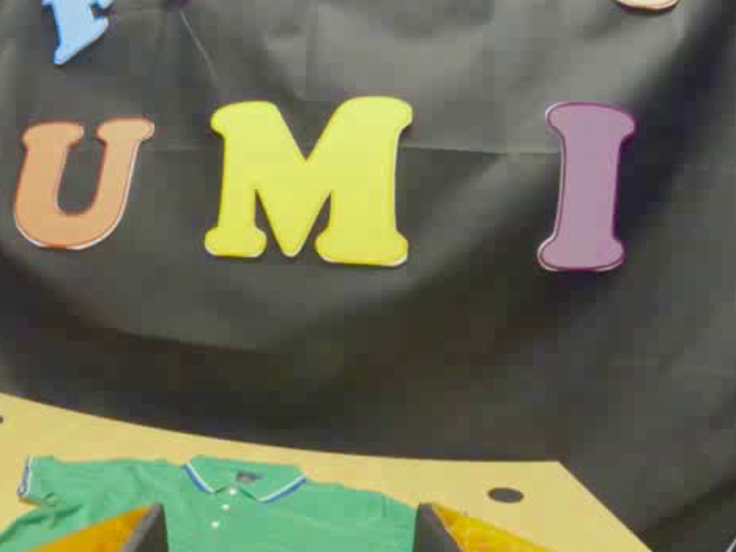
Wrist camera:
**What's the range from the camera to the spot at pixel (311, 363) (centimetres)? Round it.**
Close to 83 cm.

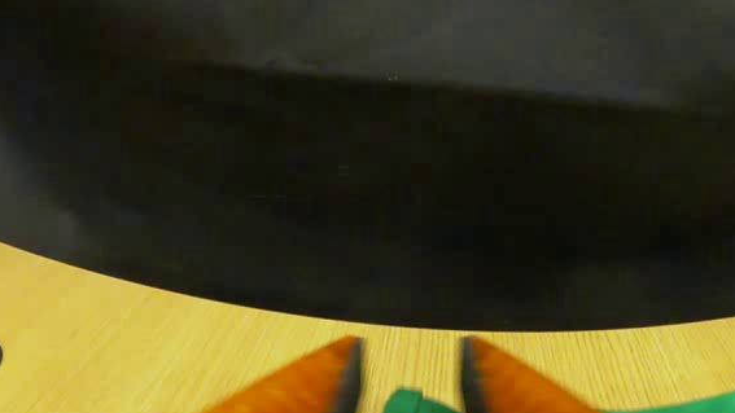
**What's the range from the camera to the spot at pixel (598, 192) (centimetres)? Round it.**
Close to 20 cm.

